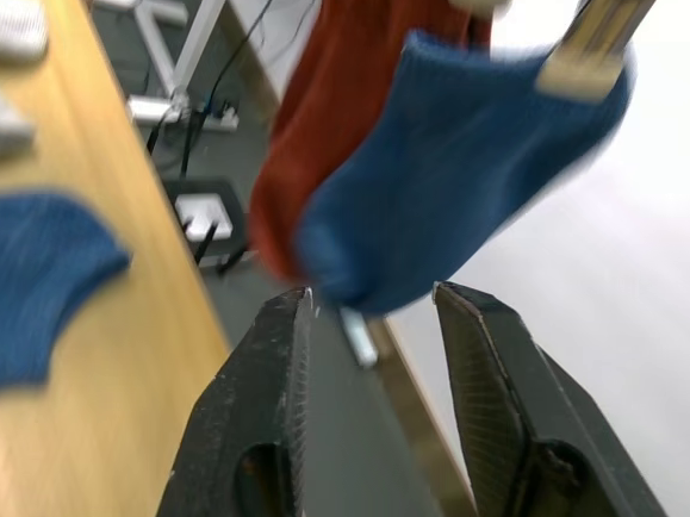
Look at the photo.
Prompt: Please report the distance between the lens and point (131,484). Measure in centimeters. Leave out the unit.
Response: 18.4

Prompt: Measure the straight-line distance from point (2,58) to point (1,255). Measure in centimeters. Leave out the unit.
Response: 13.4

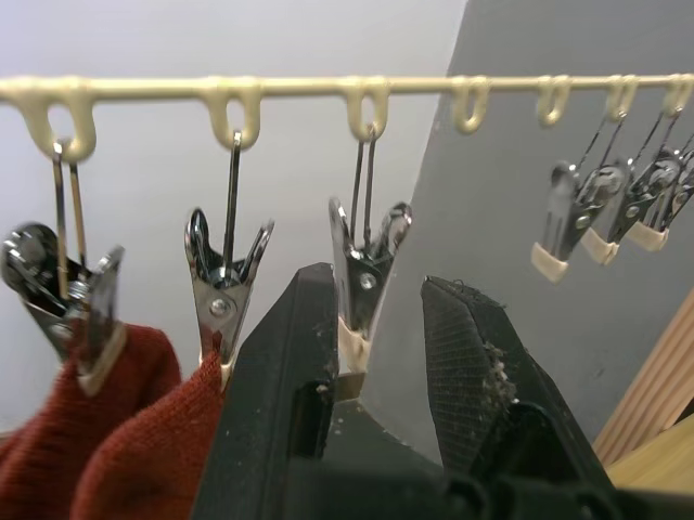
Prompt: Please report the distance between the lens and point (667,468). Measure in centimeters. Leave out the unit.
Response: 33.2

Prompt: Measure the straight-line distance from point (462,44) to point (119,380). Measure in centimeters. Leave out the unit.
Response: 79.1

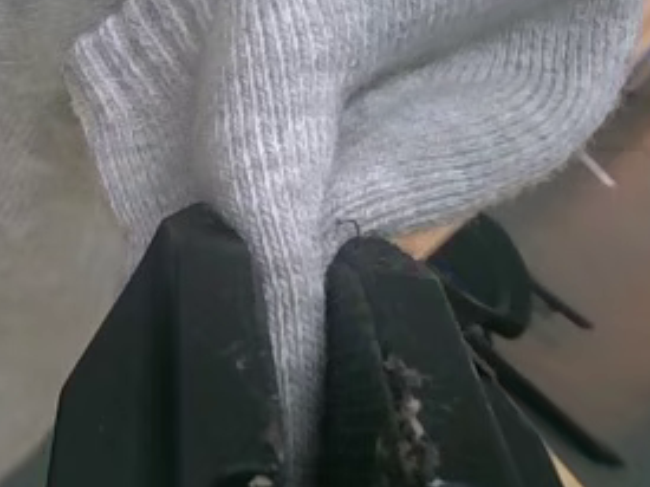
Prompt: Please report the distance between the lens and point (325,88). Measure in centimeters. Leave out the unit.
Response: 9.3

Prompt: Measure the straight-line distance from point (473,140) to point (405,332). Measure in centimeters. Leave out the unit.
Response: 3.7

